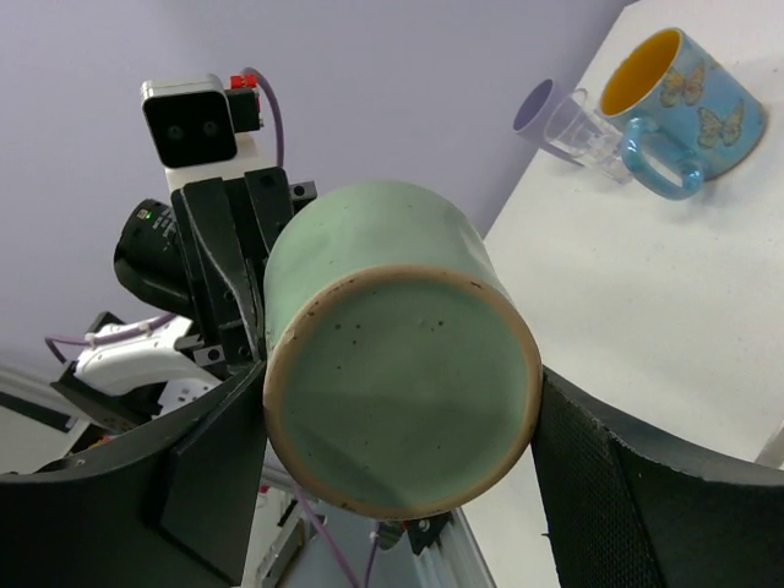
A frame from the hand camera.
Question: Would packing the blue mug at 676,104 away shrink the tally of items left of the gripper in the camera's view?
Answer: no

Question: Which of the cup at 404,380 or the blue mug at 676,104 would a right-to-left scan of the image pass over first?
Answer: the blue mug

Question: If a radar at the camera scanned the scene, which of the blue mug at 676,104 or the cup at 404,380 would give the longer echo delay?
Answer: the blue mug

Question: In a nearest-first ordering of the cup at 404,380 and the blue mug at 676,104 by distance from the camera, would placing the blue mug at 676,104 second be correct or wrong?
Answer: correct

